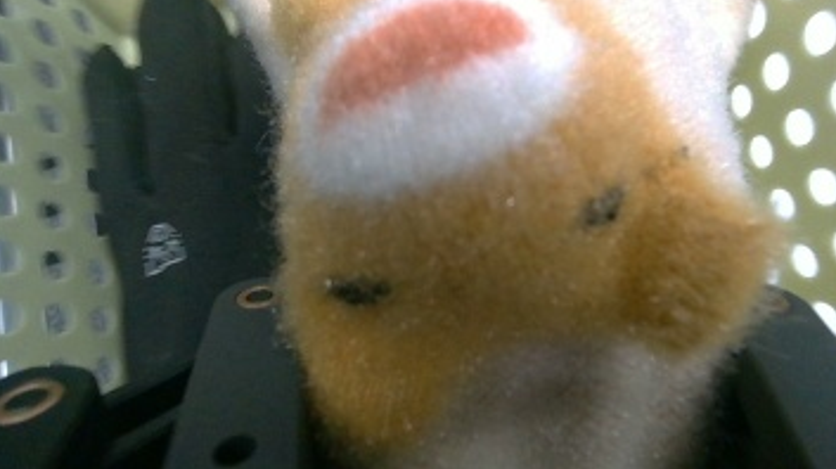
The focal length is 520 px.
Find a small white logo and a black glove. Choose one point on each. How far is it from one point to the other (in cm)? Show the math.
Small white logo: at (166, 254), depth ≈ 14.1 cm
Black glove: at (178, 110), depth ≈ 15.1 cm
Difference across the image ≈ 4.2 cm
Depth difference = 15.1 - 14.1 = 1.0 cm
Straight-line distance = √(difference across the image² + depth difference²) = √(4.2² + 1.0²) = 4.3 cm
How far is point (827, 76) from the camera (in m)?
0.111
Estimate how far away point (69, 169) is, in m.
0.156
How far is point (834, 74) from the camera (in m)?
0.109
